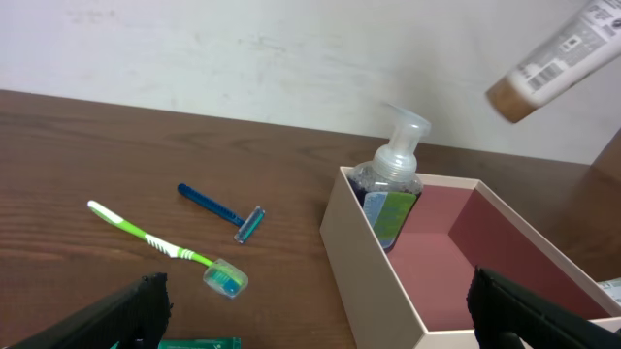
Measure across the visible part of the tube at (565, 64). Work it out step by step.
True size ≈ 4.7 cm
Endpoints: (546, 41), (579, 80)
Size in the image = √((579 − 546)² + (80 − 41)²) = 51 px
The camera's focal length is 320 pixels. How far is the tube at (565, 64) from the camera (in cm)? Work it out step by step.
Depth = focal length × true size ÷ size in the image = 320 × 4.7 ÷ 51 = 29.5 cm
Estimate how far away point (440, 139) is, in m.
0.728
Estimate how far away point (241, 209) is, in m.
0.388
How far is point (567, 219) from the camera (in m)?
0.565
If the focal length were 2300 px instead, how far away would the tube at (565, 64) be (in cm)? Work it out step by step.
Depth = focal length × true size ÷ size in the image = 2300 × 4.7 ÷ 51 = 212.0 cm
